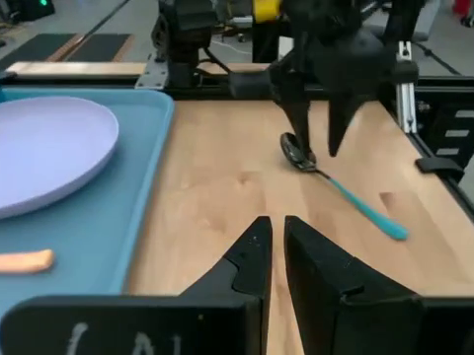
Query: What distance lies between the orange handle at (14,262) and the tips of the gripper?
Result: About 29.9 cm.
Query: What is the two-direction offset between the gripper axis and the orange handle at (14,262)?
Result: Left: 22.7 cm and down: 11.8 cm.
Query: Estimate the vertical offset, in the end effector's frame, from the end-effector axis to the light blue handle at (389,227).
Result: Down: 11.3 cm.
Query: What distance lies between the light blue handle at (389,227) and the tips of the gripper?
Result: About 28.5 cm.
